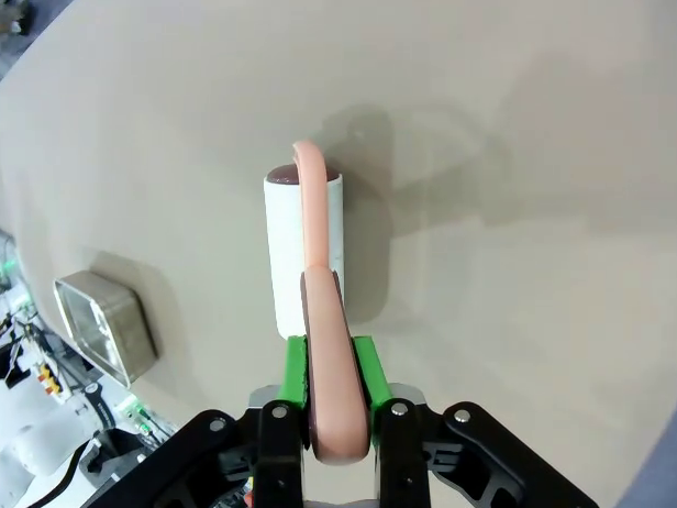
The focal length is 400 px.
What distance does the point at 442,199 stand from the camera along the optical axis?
21.2cm

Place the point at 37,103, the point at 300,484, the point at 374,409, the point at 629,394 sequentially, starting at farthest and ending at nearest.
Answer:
1. the point at 37,103
2. the point at 629,394
3. the point at 374,409
4. the point at 300,484

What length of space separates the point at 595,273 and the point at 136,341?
46.1 cm

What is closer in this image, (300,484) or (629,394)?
(300,484)

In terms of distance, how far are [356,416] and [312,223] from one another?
0.096 metres

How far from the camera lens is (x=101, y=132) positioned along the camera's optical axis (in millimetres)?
371

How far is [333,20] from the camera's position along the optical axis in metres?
0.205

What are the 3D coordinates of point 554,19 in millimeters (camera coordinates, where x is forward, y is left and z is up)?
(147, -102, 112)

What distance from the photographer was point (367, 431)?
10.9 centimetres

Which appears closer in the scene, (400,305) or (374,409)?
(374,409)

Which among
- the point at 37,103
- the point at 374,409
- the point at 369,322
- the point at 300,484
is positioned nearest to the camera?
the point at 300,484

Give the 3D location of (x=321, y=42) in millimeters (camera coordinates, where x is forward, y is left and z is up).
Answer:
(214, 10, 125)

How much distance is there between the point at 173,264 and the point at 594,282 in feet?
1.160

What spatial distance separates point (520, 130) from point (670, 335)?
14.3 centimetres

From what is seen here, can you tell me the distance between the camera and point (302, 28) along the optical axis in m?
0.216

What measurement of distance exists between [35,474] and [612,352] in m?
1.037

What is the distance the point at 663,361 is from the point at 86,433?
1060 millimetres

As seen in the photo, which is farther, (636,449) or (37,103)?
(37,103)

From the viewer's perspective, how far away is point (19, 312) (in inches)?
57.77

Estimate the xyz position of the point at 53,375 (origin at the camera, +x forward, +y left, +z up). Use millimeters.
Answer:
(1651, 1501, -630)

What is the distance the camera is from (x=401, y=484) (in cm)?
7.9

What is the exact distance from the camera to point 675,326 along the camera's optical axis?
0.526 feet

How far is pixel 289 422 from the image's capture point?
0.101 meters
